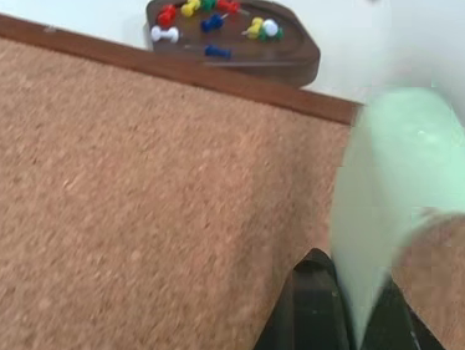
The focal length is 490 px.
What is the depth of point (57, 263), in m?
0.14
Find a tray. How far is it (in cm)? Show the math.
Pixel: (286, 59)
Endpoints: (145, 12), (320, 52)
Size in the image = √((320 - 145)² + (52 - 12)²) = 180 px
Physical size ≈ 9.8 cm
Depth = focal length × physical size / size in the image = 490 × 9.8 / 180 = 26.7 cm
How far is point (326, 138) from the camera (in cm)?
20.2
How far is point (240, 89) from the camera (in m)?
0.22
